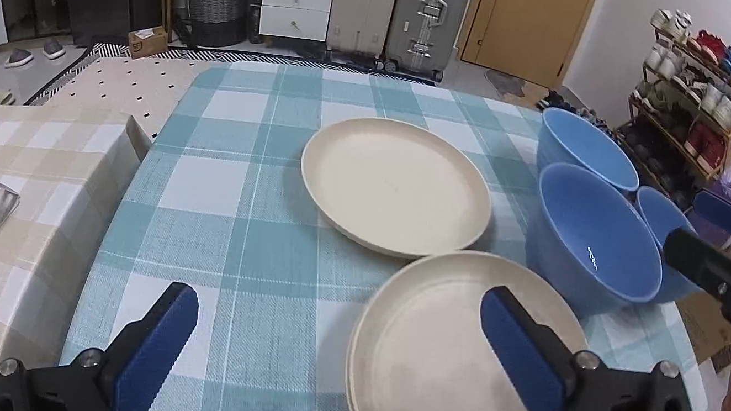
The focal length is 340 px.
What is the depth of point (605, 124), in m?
1.882
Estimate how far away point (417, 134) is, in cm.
49.3
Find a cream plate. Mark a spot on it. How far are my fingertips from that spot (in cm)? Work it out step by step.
Where the fingertips would meet: at (337, 274), depth ≈ 13.1 cm
Cream plate: at (400, 191), depth ≈ 42.4 cm
Forward = object depth - fingertip depth = 42.4 - 13.1 = 29.3 cm
Right of the fingertips ≈ 7.9 cm
Down from the fingertips ≈ -2.8 cm
Straight-line distance = sqrt(forward^2 + right^2 + down^2) = sqrt(29.3^2 + 7.9^2 + (-2.8)^2) = 30.5 cm
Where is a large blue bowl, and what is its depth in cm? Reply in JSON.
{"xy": [590, 243], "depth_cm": 36.5}
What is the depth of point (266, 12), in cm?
181.6
